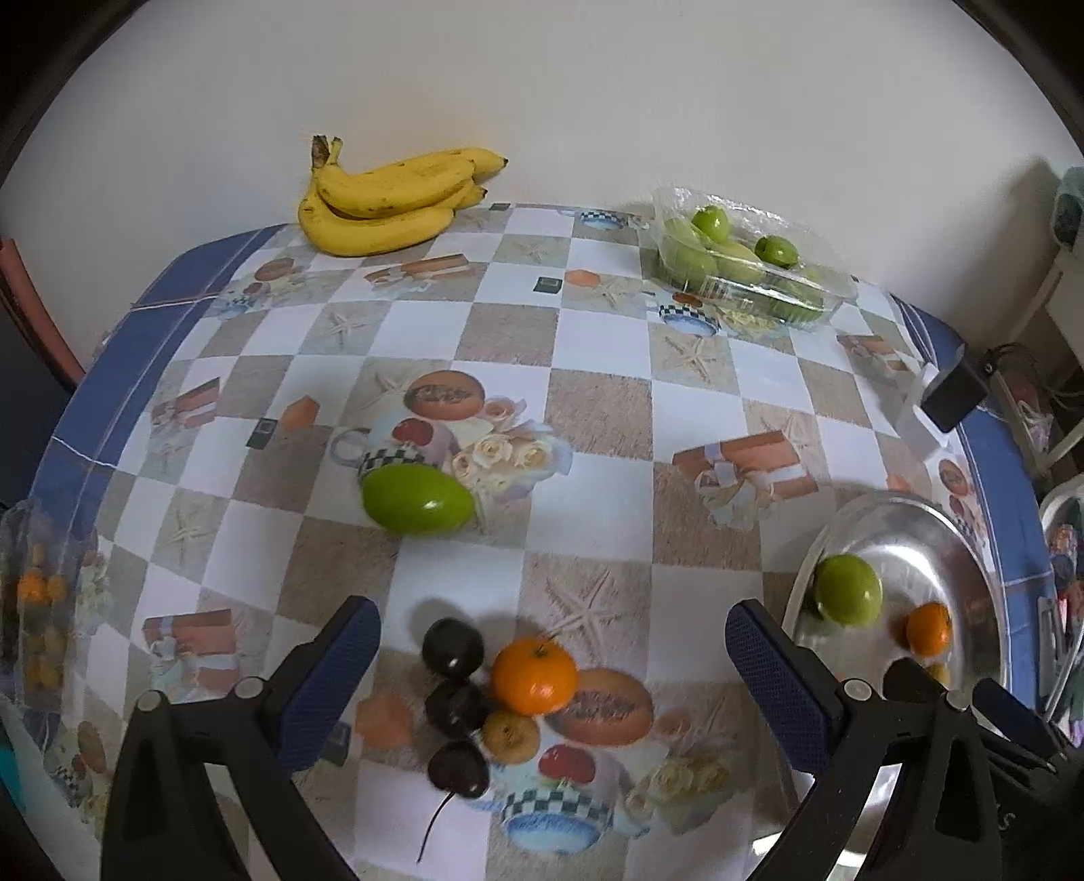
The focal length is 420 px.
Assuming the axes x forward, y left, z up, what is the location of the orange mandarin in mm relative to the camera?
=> (156, 6, -81)
